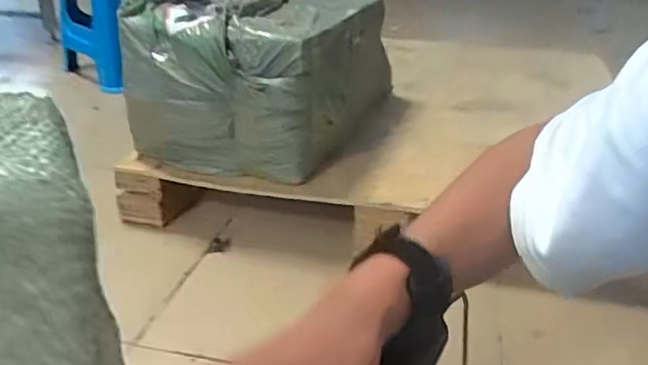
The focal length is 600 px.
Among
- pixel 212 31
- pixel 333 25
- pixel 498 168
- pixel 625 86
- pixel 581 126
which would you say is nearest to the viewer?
pixel 625 86

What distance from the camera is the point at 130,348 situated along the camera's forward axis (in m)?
0.82

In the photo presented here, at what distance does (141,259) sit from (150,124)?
264mm

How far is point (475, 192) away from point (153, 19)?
76.8 centimetres

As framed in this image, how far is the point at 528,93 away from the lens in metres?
1.47

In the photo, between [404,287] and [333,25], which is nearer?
[404,287]

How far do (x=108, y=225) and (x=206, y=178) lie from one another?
8.90 inches

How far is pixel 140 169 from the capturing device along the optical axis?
3.512ft

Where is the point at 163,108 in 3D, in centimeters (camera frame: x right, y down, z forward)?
(-26.4, -12.2, 99.8)

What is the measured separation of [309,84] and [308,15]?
0.15 m

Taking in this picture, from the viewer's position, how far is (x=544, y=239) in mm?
328

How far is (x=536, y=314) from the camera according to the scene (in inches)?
32.80

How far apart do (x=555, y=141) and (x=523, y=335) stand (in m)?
0.55

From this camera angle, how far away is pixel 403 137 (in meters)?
1.18

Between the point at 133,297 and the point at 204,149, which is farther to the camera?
the point at 133,297

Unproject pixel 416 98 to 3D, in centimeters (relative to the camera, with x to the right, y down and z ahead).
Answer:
(22.9, -21.0, 147.5)

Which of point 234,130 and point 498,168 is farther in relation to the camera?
point 234,130

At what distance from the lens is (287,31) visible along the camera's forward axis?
1.00m

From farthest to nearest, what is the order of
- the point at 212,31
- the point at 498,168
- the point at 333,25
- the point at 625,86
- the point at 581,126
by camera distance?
the point at 333,25 → the point at 212,31 → the point at 498,168 → the point at 581,126 → the point at 625,86

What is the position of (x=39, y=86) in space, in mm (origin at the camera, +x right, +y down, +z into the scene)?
(-902, -303, 1934)

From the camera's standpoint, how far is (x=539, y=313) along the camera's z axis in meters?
0.83

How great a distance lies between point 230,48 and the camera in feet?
3.12

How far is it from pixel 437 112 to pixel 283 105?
53.4 cm
